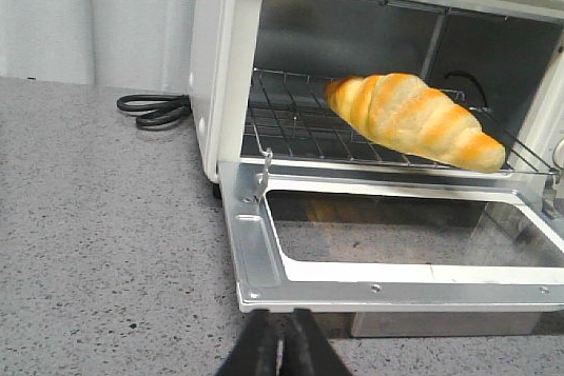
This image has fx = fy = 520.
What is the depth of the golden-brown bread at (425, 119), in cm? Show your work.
Physical size ≈ 15.0 cm
Edges: (327, 85), (503, 147)
Size in pixels = √((503 − 327)² + (147 − 85)²) = 187 px
Depth = focal length × physical size / size in pixels = 520 × 15.0 / 187 = 41.7 cm
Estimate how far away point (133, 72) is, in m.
0.648
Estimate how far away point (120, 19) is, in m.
0.618
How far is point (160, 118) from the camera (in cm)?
54.5
